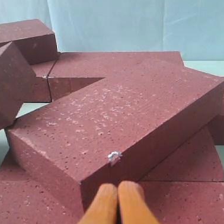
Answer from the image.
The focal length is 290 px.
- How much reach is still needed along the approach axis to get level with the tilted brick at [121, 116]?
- 7.1 inches
